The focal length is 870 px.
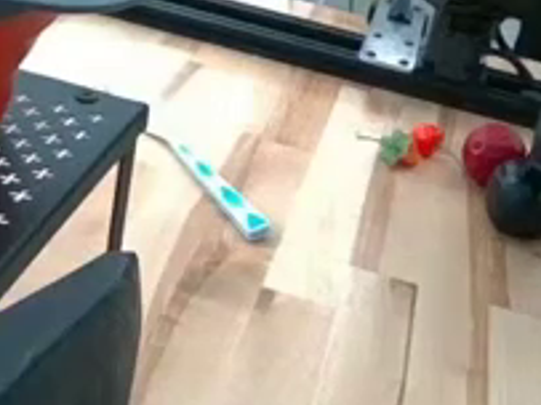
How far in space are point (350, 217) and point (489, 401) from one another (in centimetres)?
12.6

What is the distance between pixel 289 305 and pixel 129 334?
29.5cm

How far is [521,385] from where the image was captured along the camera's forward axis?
0.382 m

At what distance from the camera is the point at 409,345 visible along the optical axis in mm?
390

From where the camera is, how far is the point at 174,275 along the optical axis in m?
0.397

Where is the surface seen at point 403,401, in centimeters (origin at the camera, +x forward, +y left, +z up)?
(36.3, -5.6, -8.2)

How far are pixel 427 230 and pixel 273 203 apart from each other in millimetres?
84

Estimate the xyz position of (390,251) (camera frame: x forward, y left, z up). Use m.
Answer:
(0.439, -0.061, -0.024)

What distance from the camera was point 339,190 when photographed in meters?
0.475

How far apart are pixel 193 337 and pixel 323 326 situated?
2.33 inches

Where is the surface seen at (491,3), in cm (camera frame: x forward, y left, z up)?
(62.9, -16.6, 14.8)

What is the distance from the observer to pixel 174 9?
0.603 meters

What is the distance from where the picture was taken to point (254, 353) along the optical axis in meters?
0.370

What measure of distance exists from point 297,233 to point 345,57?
0.184m

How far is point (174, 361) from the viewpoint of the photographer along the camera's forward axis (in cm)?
35.8

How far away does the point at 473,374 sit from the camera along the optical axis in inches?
15.02

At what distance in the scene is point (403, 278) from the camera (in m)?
0.423
